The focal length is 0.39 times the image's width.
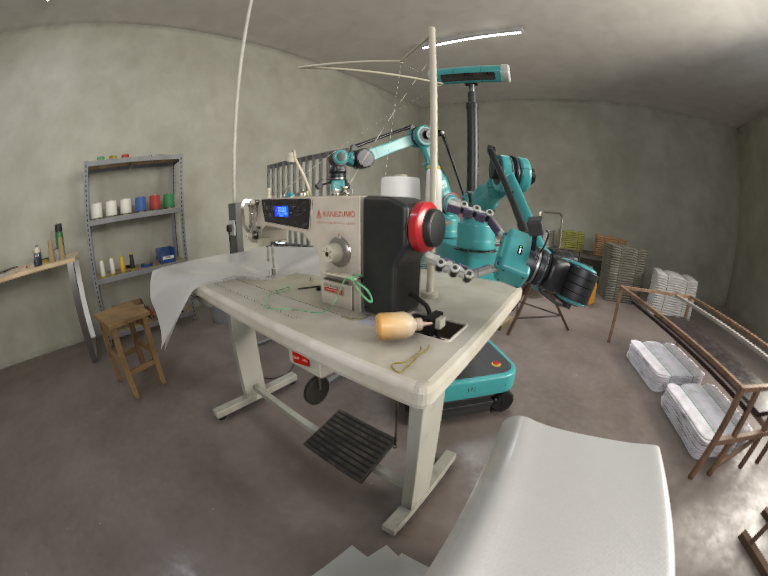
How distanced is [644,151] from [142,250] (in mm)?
6679

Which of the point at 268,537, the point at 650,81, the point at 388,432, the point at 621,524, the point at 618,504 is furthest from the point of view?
the point at 650,81

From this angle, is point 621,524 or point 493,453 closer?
point 621,524

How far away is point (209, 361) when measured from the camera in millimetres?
1726

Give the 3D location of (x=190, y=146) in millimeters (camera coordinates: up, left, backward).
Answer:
(1397, 1911, -2291)

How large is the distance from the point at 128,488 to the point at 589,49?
5001mm

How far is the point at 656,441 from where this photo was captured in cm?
89.6

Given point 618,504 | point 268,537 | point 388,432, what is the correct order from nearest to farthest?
point 618,504
point 268,537
point 388,432

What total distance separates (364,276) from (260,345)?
5.672 ft

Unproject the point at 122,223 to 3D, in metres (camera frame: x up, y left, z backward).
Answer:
(0.580, 2.352, -1.919)

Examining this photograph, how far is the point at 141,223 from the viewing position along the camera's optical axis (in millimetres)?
2077

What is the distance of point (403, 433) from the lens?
122.7cm

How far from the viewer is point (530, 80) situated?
3290 millimetres

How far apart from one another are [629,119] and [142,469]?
21.145 feet

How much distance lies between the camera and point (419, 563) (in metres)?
0.623

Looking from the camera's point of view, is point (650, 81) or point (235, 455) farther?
point (650, 81)

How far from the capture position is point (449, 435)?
3.949 feet

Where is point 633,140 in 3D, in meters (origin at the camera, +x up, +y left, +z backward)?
(2.339, -3.957, -3.154)

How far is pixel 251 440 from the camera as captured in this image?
3.664 ft

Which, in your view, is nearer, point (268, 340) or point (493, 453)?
point (493, 453)

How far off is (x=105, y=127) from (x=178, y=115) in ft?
2.499

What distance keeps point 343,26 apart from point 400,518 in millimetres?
3891

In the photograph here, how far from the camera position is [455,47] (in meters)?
2.719
